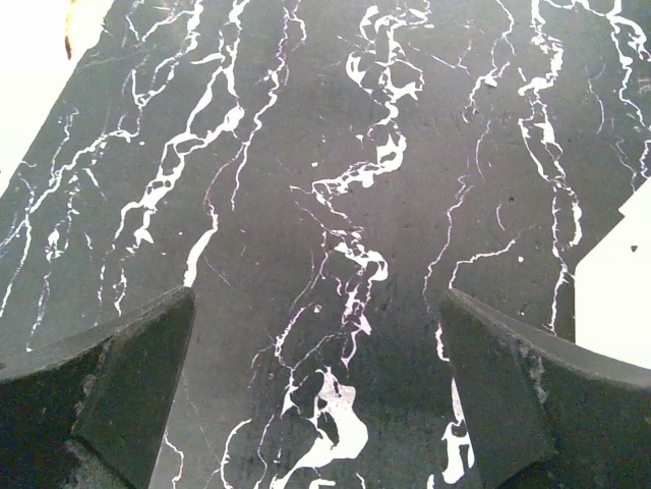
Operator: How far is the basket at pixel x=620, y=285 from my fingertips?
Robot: 142 millimetres
